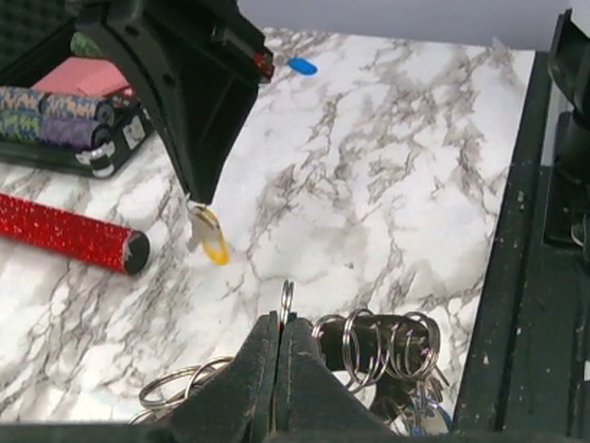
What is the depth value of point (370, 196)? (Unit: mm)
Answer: approx. 534 millimeters
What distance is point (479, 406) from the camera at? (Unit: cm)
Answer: approx. 37.0 centimeters
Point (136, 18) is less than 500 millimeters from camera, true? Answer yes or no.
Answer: yes
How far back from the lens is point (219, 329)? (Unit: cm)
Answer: approx. 43.7 centimeters
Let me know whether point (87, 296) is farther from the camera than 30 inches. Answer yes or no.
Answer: no
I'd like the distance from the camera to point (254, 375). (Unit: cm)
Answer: approx. 10.0 centimeters
